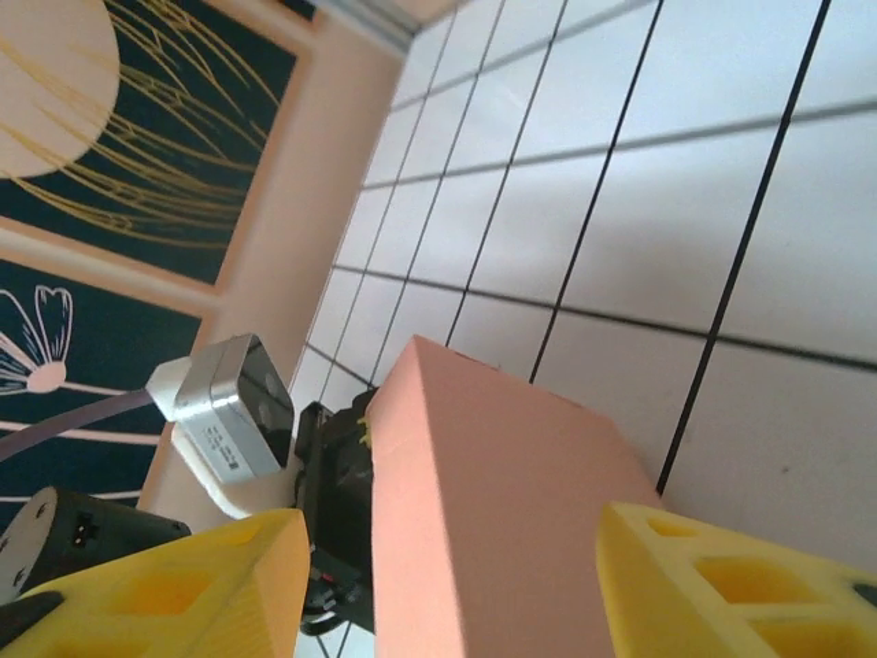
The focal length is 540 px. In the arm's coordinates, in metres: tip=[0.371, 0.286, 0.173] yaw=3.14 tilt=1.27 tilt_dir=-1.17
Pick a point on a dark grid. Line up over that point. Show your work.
Dark grid: pixel (781, 122)
Where the gripper would land: (839, 609)
Error right in the image ≈ 0.056 m (measured in the arm's xy plane; from this camera angle, the point appears left of the landing spot)
Error up in the image ≈ 0.184 m
Image right, in the arm's axes = (cos(yaw), sin(yaw)) = (cos(3.14), sin(3.14)) = (-1.000, 0.002)
Image up, in the arm's axes = (-sin(yaw), cos(yaw)) = (-0.002, -1.000)
Move = error right × image right + error up × image up = 0.056 × (-1.000, 0.002) + 0.184 × (-0.002, -1.000) = (-0.056, -0.184) m
New position = tip + move = (0.371, 0.286) + (-0.056, -0.184) = (0.315, 0.102) m
Length of the move = √((-0.056)² + (-0.184)²) = 0.192 m
Lined up before moving (within 0.02 m)? 0.192 ≥ 0.02, so no
